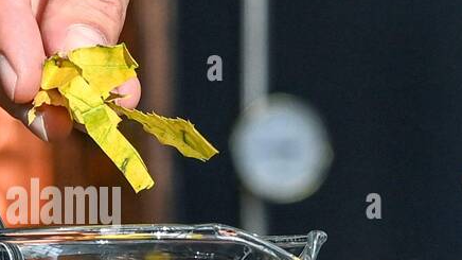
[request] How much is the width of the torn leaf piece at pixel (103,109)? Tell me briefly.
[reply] Probably around 2.7 cm.
